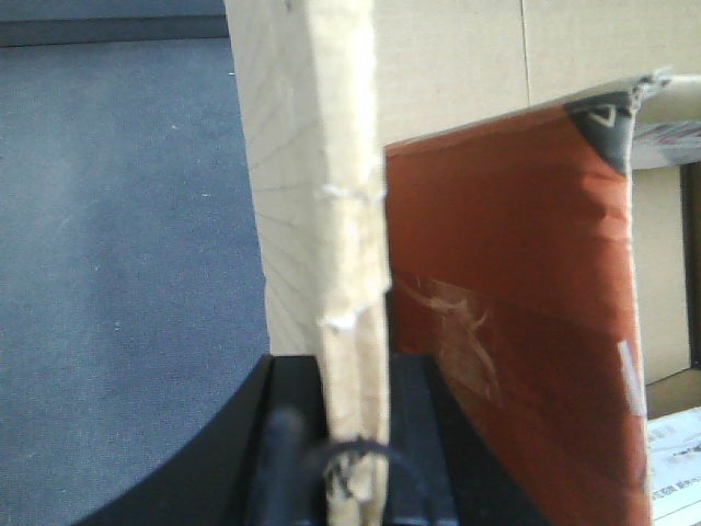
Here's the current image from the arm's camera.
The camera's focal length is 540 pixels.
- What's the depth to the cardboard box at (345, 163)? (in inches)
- 3.0 in
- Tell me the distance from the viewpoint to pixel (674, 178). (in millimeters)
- 301 mm
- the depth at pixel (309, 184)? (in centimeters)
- 8.6 cm
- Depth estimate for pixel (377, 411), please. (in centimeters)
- 8.5 cm
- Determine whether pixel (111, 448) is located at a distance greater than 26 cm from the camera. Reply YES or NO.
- YES
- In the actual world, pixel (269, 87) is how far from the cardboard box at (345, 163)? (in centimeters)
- 4.6 cm
